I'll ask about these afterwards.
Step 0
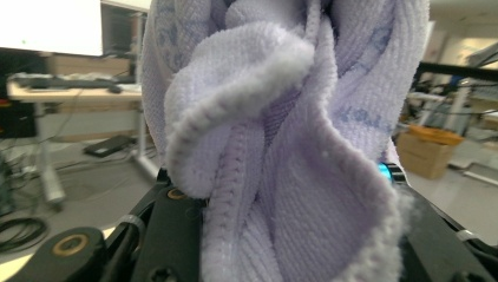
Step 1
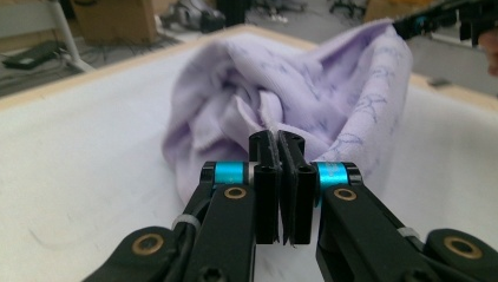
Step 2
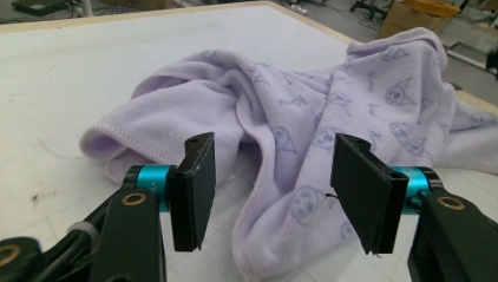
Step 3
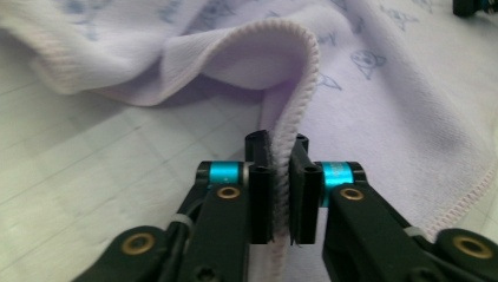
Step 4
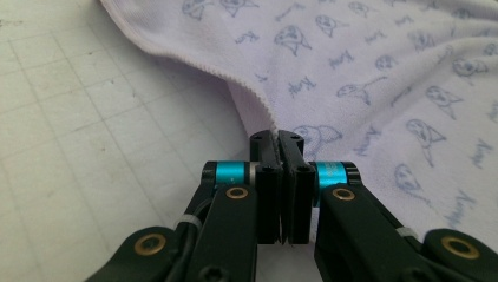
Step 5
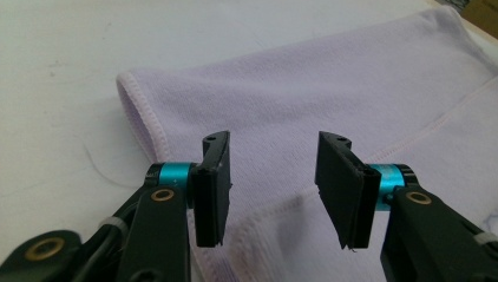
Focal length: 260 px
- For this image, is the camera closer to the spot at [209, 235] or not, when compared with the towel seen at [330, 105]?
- yes
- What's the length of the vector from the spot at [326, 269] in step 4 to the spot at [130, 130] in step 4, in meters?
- 0.10 m
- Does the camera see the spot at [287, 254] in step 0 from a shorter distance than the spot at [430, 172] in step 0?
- yes
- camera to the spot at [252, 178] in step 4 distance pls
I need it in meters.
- 0.08 m
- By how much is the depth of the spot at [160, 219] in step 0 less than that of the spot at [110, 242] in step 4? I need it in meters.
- 0.03 m
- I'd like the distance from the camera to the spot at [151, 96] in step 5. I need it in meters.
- 0.13 m
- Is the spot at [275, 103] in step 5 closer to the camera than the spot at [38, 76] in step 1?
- yes
